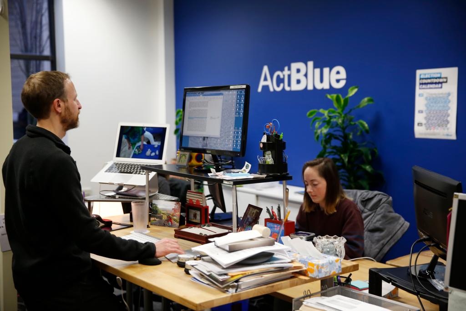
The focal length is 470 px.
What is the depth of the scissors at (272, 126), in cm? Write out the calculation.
Edges: (264, 126), (280, 126)
Actual size across the view ≈ 7.7 cm
Size in pixels = 280 − 264 = 16 px
Depth = focal length × actual size / size in pixels = 470 × 7.7 / 16 = 226.2 cm
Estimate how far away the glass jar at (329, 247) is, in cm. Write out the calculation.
Edges: (313, 240), (344, 248)
Actual size across the view ≈ 13.9 cm
Size in pixels = √((344 − 313)² + (248 − 240)²) = 32 px
Depth = focal length × actual size / size in pixels = 470 × 13.9 / 32 = 204.2 cm
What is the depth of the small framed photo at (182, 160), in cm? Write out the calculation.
Edges: (181, 151), (181, 167)
Actual size across the view ≈ 8.8 cm
Size in pixels = 167 − 151 = 16 px
Depth = focal length × actual size / size in pixels = 470 × 8.8 / 16 = 258.5 cm
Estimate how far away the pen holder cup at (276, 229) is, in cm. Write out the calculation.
Edges: (264, 225), (295, 225)
Actual size across the view ≈ 13.9 cm
Size in pixels = 295 − 264 = 31 px
Depth = focal length × actual size / size in pixels = 470 × 13.9 / 31 = 210.7 cm
